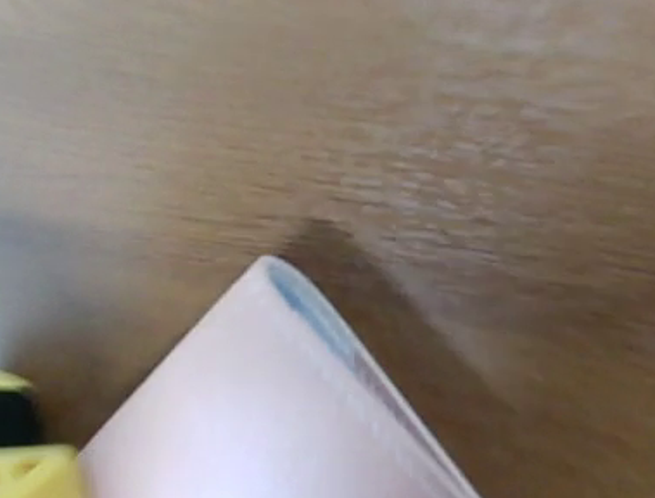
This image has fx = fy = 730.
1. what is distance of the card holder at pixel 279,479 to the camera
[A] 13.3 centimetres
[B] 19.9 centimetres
A
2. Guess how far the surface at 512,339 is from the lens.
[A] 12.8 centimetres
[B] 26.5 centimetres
A
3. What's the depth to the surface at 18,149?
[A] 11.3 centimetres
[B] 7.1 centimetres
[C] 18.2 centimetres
C
